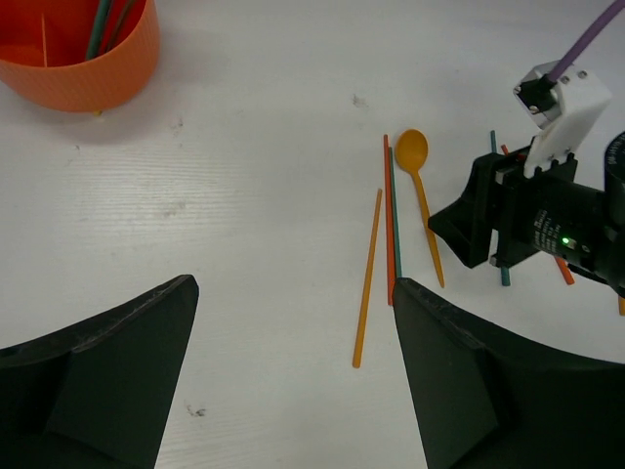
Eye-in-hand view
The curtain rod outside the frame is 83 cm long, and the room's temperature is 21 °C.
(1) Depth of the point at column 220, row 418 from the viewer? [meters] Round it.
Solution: 0.35
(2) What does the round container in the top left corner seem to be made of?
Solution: It seems to be made of plastic.
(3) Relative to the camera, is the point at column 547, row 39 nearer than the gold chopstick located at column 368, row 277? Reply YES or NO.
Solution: NO
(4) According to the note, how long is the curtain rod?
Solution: The curtain rod is 83 cm long.
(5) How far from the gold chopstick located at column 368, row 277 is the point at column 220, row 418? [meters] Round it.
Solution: 0.20
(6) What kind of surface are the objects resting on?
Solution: A white tabletop
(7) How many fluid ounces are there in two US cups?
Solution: 16 fluid ounces
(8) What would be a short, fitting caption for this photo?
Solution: Robot grippers above colorful sticks and a spoon
